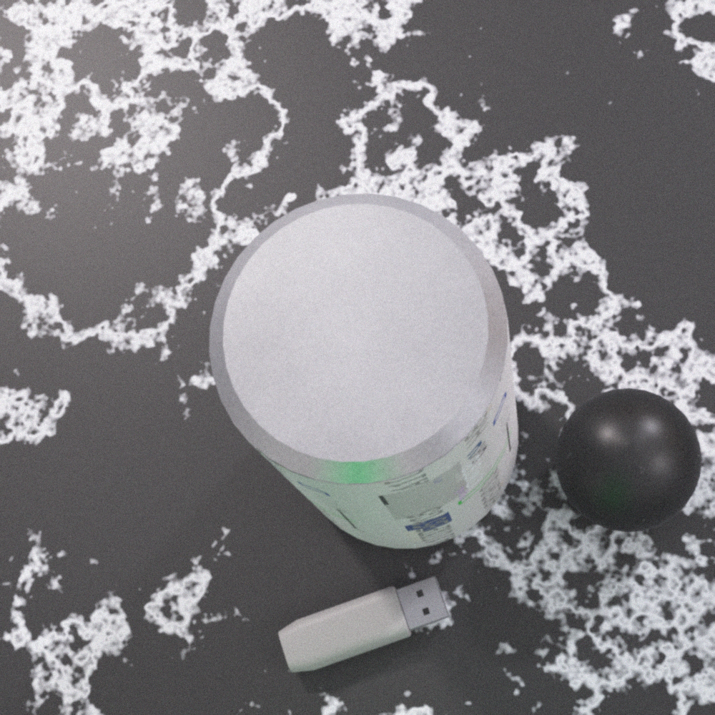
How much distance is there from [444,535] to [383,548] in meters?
0.024

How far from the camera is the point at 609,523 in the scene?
0.388 m

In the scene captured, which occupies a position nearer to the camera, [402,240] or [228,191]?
[402,240]

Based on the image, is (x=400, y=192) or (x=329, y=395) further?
(x=400, y=192)

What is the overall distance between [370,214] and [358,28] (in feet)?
0.541

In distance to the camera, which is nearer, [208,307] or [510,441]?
[510,441]

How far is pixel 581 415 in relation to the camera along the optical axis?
390mm

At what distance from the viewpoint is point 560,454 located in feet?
1.287

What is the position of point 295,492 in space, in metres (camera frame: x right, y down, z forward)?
(-0.018, 0.040, 0.427)

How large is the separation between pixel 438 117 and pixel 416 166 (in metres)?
0.018

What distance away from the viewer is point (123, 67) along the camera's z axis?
18.50 inches

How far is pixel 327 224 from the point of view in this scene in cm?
31.6

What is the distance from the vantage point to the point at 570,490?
39.0cm

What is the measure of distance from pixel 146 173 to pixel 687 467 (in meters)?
0.195

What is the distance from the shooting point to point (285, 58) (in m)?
0.463

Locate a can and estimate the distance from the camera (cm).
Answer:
[372, 366], 30.7 cm

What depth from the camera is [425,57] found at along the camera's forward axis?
45.7cm

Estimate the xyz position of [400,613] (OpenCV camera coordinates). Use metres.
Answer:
(0.012, 0.072, 0.404)
